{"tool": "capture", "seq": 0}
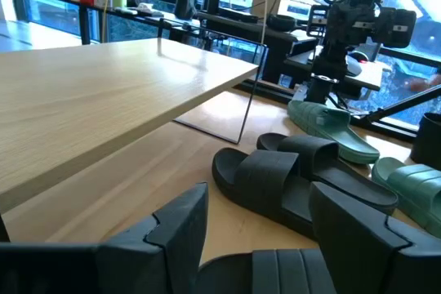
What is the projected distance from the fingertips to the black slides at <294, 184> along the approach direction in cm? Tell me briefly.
That'd be 24.8 centimetres.
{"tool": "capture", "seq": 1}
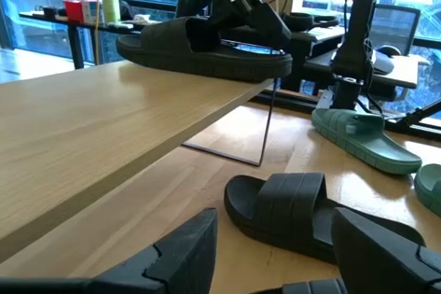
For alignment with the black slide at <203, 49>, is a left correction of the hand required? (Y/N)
Y.
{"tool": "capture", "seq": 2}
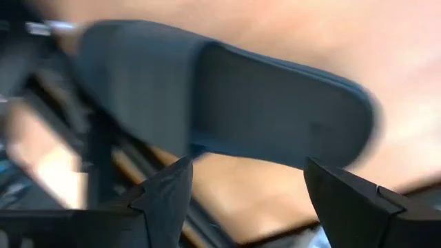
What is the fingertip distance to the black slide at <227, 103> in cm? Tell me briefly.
Around 6.8 centimetres to the black slide at <227, 103>.
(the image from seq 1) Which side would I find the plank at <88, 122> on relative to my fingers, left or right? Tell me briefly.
Easy: left.
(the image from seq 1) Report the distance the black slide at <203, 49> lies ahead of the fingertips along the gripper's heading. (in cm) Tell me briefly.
Something like 32.9 centimetres.
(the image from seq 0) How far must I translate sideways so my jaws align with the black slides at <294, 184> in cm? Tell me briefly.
8.2 centimetres to the right, more or less.
